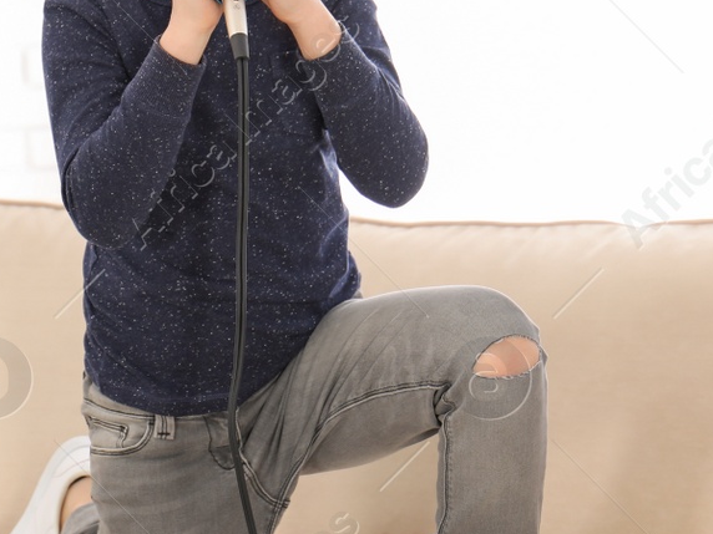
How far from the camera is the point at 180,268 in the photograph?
5.63ft

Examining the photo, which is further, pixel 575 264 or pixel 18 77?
pixel 18 77

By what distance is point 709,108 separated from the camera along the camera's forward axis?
2608 millimetres

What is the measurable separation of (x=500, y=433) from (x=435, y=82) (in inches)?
55.2

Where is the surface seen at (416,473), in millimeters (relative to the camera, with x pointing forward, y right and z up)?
(2014, 65, -225)

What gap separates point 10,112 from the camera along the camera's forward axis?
3.29 metres

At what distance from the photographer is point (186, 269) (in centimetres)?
172

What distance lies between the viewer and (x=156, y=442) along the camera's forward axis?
1715mm

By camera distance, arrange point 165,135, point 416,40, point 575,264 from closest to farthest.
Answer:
point 165,135
point 575,264
point 416,40

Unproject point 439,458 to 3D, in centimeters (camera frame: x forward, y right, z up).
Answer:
(172, 8, -18)

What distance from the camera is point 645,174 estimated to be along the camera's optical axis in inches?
106

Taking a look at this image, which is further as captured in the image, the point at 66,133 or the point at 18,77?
the point at 18,77

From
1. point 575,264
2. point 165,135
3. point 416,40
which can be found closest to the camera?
point 165,135

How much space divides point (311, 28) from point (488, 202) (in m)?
1.39

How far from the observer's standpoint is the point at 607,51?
2716 millimetres

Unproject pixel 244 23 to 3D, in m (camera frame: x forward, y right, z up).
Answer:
(1.41, -0.09, 0.19)

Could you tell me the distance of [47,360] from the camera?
2.13 m

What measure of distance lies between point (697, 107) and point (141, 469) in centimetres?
121

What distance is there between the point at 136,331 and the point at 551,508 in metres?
0.52

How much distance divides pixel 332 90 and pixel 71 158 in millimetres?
240

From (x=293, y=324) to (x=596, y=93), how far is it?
3.77ft

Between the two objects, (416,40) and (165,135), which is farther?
(416,40)

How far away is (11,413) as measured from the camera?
213 cm
